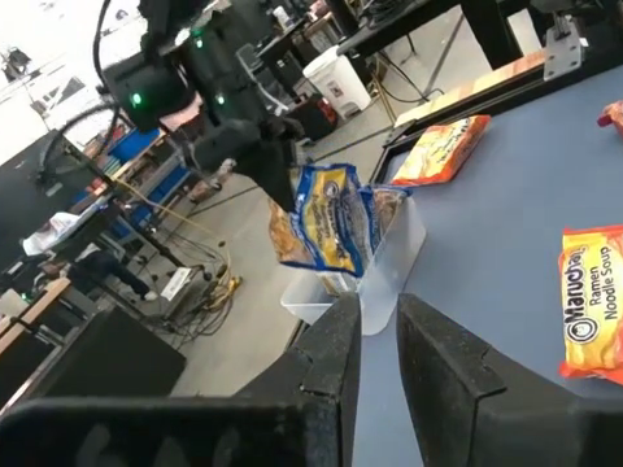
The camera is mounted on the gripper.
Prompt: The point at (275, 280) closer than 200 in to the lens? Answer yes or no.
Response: Yes.

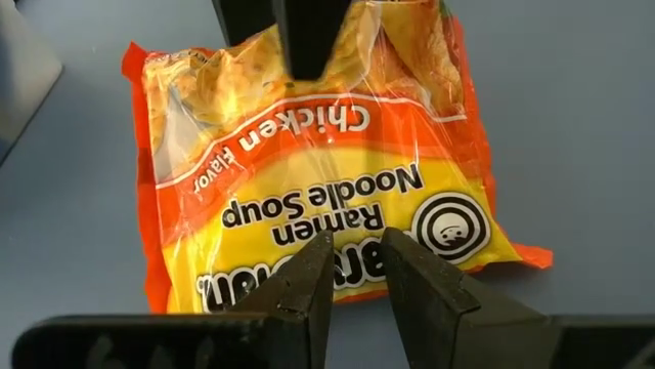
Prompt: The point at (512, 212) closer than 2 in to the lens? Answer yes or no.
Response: No.

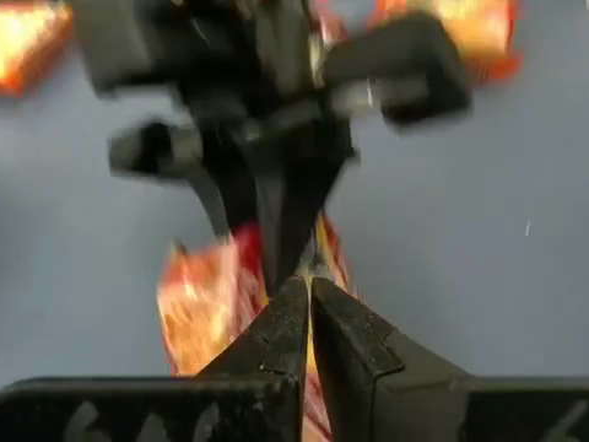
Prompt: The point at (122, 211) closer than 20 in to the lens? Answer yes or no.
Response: Yes.

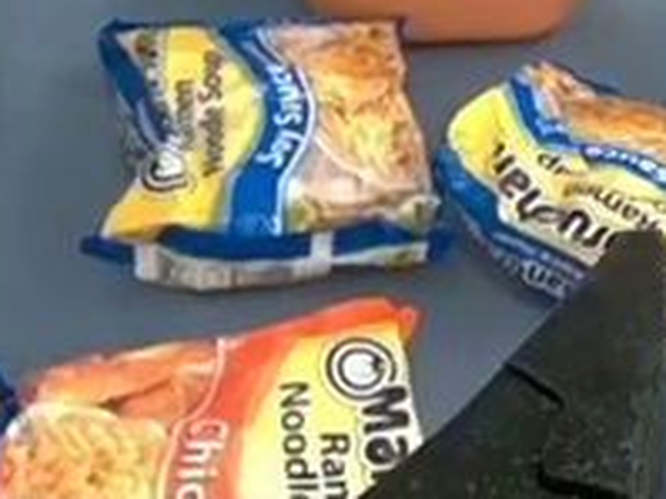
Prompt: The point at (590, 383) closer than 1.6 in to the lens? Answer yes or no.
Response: No.

